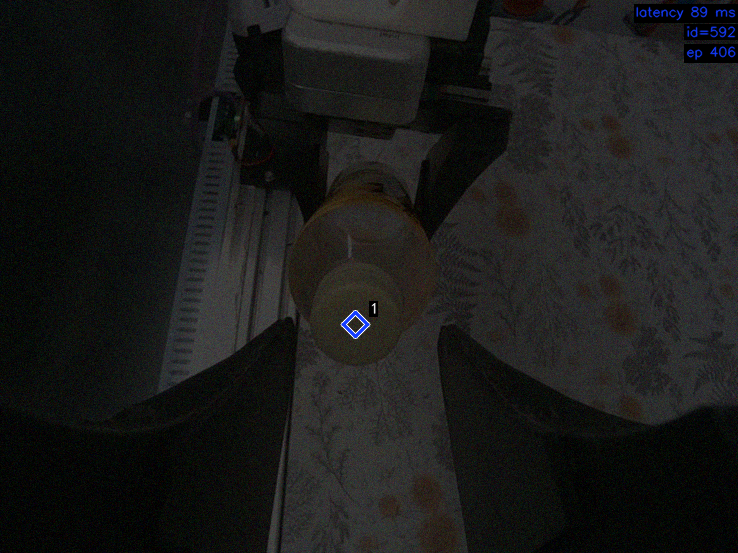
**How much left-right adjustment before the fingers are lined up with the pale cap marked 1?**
left by 0.3 centimeters

